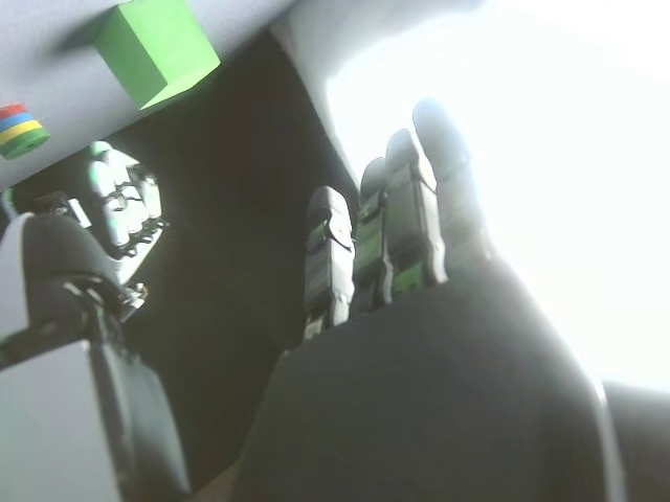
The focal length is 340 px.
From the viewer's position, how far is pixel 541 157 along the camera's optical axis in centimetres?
45.5

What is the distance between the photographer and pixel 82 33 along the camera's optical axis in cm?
26.5

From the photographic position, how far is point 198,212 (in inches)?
34.12

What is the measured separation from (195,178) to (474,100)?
0.678 m

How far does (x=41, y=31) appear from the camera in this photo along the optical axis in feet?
0.756

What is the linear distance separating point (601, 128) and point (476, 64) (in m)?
0.168

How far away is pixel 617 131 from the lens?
1.274ft

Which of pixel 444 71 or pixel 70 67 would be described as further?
pixel 444 71

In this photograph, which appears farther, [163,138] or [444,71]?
[163,138]

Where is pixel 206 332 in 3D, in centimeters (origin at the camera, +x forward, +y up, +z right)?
(92.5, -17.4, -40.7)

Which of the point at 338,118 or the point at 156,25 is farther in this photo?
the point at 338,118

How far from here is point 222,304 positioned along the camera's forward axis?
0.920 m

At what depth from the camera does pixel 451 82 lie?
0.470 m

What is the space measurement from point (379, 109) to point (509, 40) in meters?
0.219

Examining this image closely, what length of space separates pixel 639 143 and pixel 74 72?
59.6 cm

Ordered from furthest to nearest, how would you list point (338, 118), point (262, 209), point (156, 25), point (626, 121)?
point (262, 209) → point (338, 118) → point (626, 121) → point (156, 25)

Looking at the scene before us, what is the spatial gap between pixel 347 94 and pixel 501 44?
26.1 centimetres

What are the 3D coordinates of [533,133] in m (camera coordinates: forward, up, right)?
(0.444, 0.173, 0.226)

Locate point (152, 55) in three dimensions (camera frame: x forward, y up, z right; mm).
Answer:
(263, 164, -159)

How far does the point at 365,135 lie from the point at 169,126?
514 mm

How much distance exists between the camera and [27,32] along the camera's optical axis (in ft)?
0.729

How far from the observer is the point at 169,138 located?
0.825 m

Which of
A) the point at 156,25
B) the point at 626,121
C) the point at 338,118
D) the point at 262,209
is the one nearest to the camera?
the point at 156,25
